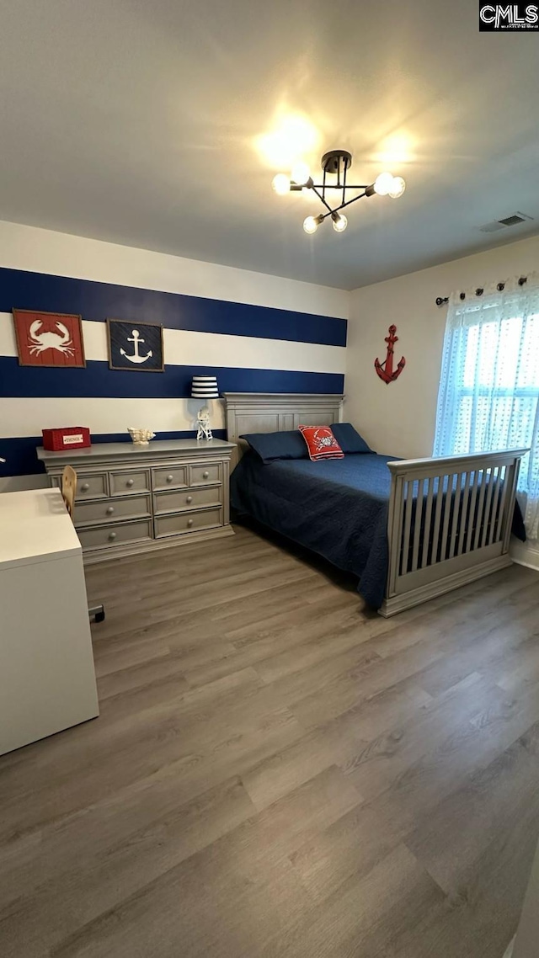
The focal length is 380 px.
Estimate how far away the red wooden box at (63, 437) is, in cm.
285.7
